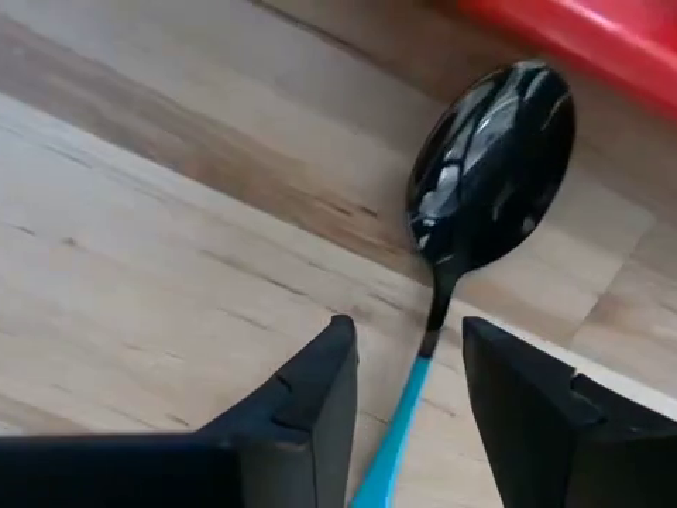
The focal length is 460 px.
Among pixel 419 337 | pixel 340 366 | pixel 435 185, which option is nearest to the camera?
pixel 340 366

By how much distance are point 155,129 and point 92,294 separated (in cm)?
5.1

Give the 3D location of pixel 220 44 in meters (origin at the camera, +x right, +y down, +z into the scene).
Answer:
(-0.027, -0.049, 0.110)

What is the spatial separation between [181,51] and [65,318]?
0.267 ft

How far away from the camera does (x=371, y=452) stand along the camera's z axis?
0.144 m

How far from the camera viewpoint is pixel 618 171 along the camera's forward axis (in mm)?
112

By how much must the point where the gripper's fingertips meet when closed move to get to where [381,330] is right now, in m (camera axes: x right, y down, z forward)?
(-0.006, 0.003, 0.023)

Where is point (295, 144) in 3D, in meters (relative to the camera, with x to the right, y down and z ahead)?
(-0.010, -0.027, 0.116)

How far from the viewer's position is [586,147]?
0.111 m

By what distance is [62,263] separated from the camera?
5.13 inches

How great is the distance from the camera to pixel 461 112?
97mm

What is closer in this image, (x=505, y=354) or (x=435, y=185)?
(x=505, y=354)

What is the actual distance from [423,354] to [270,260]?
0.051 meters

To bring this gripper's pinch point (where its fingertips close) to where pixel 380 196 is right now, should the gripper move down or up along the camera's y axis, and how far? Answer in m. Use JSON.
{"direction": "up", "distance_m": 0.034}

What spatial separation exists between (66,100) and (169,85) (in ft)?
0.085

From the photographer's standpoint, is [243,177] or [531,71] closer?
[531,71]

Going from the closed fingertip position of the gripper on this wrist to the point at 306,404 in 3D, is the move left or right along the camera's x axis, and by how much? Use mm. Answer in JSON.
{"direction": "left", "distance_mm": 23}

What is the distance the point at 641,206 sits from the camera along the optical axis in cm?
11.4

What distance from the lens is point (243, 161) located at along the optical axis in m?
0.118

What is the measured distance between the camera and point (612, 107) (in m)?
0.107

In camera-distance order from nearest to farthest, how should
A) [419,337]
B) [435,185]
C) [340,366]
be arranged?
[340,366] < [435,185] < [419,337]

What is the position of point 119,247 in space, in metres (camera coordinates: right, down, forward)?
(-0.059, -0.002, 0.128)

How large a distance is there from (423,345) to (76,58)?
0.114 metres

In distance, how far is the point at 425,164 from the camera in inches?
4.00

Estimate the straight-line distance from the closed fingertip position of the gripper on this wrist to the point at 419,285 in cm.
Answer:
2.1

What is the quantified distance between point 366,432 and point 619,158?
4.18 inches

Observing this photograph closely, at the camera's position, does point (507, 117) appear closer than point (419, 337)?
Yes
